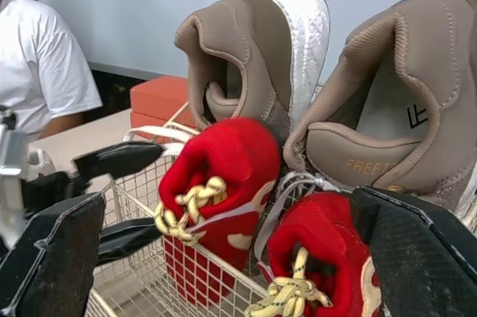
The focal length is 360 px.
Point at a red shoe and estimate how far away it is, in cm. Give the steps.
Location: (232, 159)
Edges: (159, 188), (257, 223)
Span in the image = √((257 - 159)² + (223 - 188)²) = 104 px
Real span ≈ 6.7 cm
Depth = focal length · real span / span in the image = 360 · 6.7 / 104 = 23.2 cm
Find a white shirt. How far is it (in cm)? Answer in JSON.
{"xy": [29, 69], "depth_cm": 88.5}
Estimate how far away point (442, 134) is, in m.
0.17
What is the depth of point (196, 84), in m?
0.29
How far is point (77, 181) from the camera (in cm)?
27.3
